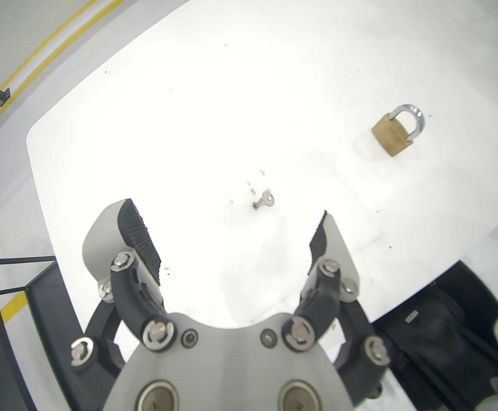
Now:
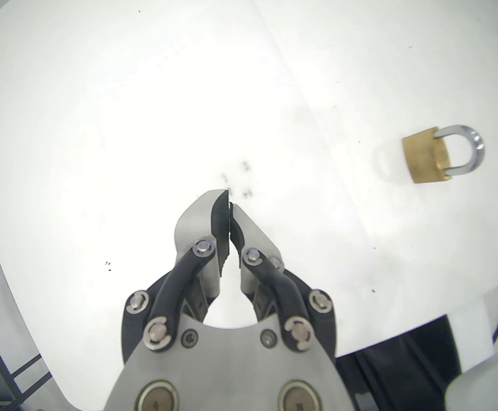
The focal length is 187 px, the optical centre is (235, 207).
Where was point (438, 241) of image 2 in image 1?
[429, 195]
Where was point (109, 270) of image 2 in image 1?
[168, 274]
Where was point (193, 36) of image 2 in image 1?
[210, 99]
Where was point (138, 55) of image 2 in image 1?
[175, 117]
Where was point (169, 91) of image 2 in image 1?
[200, 135]
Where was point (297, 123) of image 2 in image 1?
[292, 136]
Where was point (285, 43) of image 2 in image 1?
[271, 90]
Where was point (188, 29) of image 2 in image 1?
[206, 95]
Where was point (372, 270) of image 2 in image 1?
[383, 229]
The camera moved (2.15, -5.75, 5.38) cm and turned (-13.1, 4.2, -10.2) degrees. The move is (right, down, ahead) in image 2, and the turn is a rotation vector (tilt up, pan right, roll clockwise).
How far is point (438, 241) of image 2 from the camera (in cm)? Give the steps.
In image 1: (429, 195)
Lens distortion: too large to triangulate
Depth by eye ≈ 17.2 cm
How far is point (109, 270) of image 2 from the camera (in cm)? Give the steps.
In image 1: (168, 274)
Lens distortion: small
Corrected for the turn = (168, 274) rotated by (13.1, -4.2, 10.2) degrees = (149, 217)
Shift in y = 217 − 270 = -53 px
Pixels from centre = 217 − 207 = 10 px
Depth = (focal length × move down − pixels from centre × move ahead) ÷ shift = (187 × (-5.75) − 10 × 5.38) ÷ (-53) = (-1075.25 − 53.8) ÷ (-53) = -1129.05 ÷ (-53) = 21.3 cm
